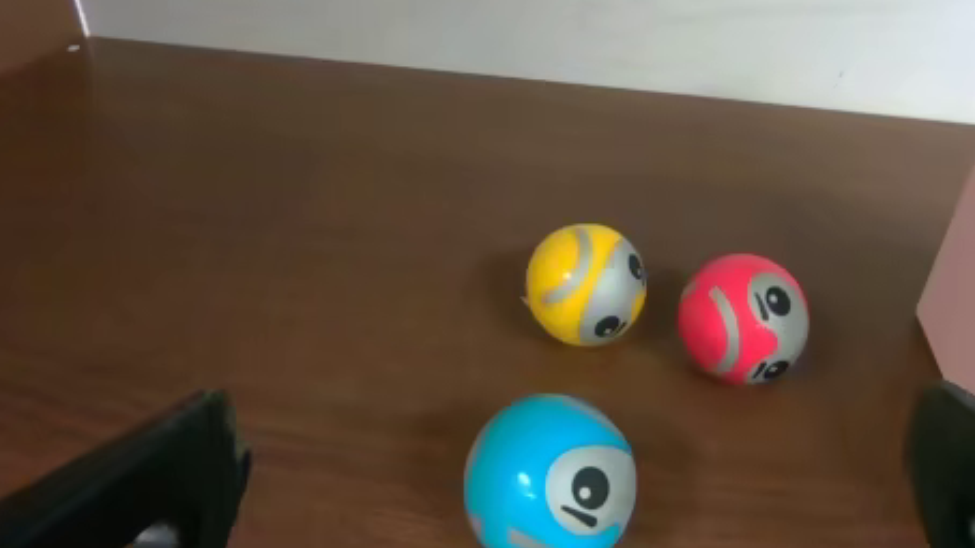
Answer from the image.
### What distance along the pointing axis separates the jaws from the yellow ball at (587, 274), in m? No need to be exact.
0.20 m forward.

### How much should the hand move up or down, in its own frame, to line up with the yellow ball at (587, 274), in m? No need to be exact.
It's 0.11 m down in the gripper's frame.

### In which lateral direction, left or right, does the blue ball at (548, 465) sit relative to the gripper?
Left for the blue ball at (548, 465).

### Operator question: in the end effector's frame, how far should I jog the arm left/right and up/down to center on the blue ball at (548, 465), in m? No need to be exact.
Move 0.01 m left and 0.11 m down.

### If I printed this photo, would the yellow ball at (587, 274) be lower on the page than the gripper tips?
No.

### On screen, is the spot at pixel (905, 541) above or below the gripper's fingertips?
In the image, the spot at pixel (905, 541) is below the gripper's fingertips.

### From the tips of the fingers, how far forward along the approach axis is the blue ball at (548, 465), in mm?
Still 87 mm.

